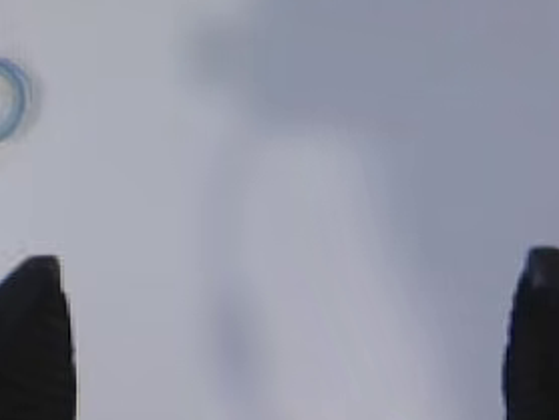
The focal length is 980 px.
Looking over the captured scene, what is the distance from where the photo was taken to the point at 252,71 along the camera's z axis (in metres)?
0.389

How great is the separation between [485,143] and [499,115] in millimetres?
12

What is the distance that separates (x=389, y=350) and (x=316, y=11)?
0.438 ft

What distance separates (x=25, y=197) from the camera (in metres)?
0.399

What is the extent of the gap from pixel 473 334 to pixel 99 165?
0.158 metres

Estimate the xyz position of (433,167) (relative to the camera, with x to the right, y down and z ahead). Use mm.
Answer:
(59, -16, 380)

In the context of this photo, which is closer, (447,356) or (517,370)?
(517,370)

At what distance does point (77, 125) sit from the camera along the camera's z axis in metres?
0.397

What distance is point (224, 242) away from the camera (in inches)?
15.31

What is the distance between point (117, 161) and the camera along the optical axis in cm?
39.5

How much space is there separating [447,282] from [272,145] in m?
0.085

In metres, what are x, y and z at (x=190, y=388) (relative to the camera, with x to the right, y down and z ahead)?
(-0.034, 0.067, 0.390)

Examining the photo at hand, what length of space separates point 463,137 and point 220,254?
4.11 inches

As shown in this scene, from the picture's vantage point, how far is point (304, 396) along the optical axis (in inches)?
15.13

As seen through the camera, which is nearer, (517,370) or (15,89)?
(517,370)

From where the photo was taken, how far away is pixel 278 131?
0.387 metres

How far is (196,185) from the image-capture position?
0.391m

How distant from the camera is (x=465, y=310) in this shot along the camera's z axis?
378 mm

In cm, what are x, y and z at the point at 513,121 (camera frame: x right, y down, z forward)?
(9.0, -3.4, 37.6)

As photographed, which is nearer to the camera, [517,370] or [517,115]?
[517,370]

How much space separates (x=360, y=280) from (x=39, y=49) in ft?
0.523
